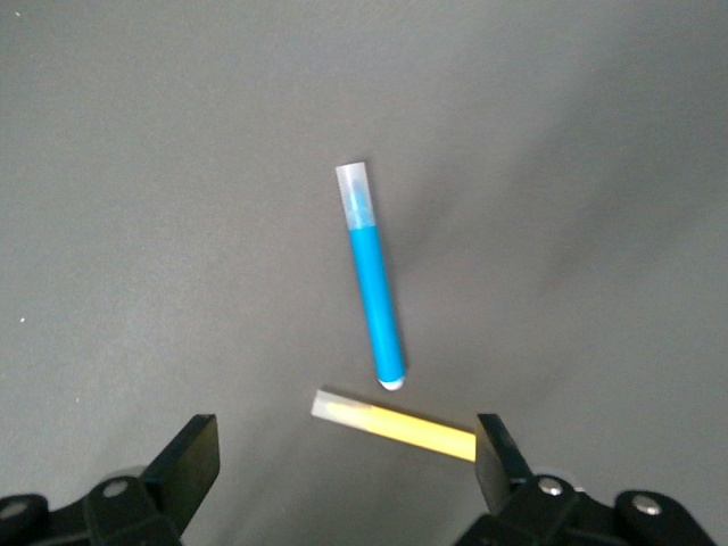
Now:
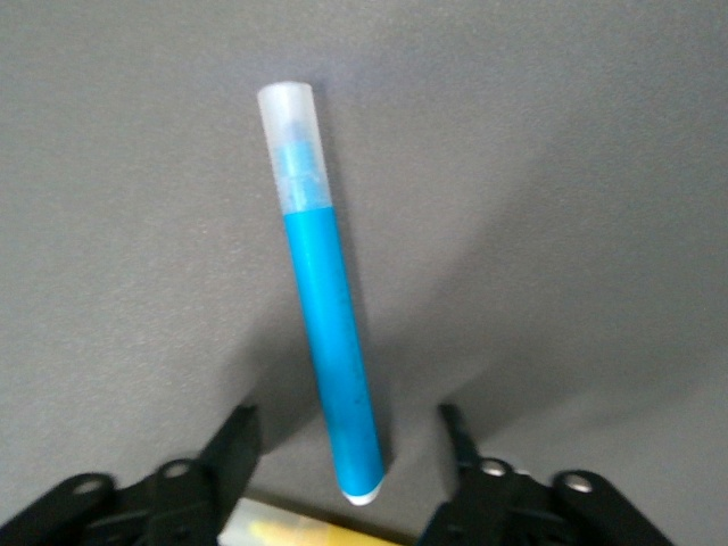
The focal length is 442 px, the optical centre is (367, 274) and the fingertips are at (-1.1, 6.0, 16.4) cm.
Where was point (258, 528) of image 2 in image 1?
[332, 408]
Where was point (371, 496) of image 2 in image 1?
[398, 384]
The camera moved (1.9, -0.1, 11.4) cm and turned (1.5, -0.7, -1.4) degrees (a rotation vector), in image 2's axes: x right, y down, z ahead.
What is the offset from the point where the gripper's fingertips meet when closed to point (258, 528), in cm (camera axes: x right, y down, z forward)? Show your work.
Same point in image 1: (332, 408)
Lens distortion: small
Corrected for the turn = (332, 408) rotated by (-1.5, 0.7, 1.4) degrees = (334, 420)
Parallax in y = 420 - 528 = -108 px
Pixels from centre = 420 - 274 = 146 px
Depth = (focal length * move down - pixels from centre * move ahead) / parallax = (442 * (-0.1) - 146 * 11.4) / (-108) = (-44.2 - 1664.4) / (-108) = -1708.6 / (-108) = 15.8 cm
Right of the camera = (x - centre x) * depth / focal length = (258 - 367) * 15.8 / 442 = -3.9 cm
Down from the camera = (y - centre y) * depth / focal length = (528 - 274) * 15.8 / 442 = 9.1 cm
From the fingertips = (right, down, depth) - fingertips = (-3.9, 9.1, 15.8) - (-1.1, 6.0, 16.4) = (-2.8, 3.1, -0.6) cm
Between the fingers? no
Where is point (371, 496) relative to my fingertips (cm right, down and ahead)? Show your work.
Same point in image 1: (398, 384)
Lens distortion: small
Corrected for the turn = (398, 384) rotated by (-1.5, 0.7, 1.4) degrees = (401, 397)
Parallax in y = 397 - 496 = -99 px
Pixels from centre = 397 - 274 = 123 px
Depth = (focal length * move down - pixels from centre * move ahead) / parallax = (442 * (-0.1) - 123 * 11.4) / (-99) = (-44.2 - 1402.2) / (-99) = -1446.4 / (-99) = 14.6 cm
Right of the camera = (x - centre x) * depth / focal length = (371 - 367) * 14.6 / 442 = 0.1 cm
Down from the camera = (y - centre y) * depth / focal length = (496 - 274) * 14.6 / 442 = 7.3 cm
From the fingertips = (right, down, depth) - fingertips = (0.1, 7.3, 14.6) - (-1.1, 6.0, 16.4) = (1.2, 1.3, -1.8) cm
Between the fingers? maybe
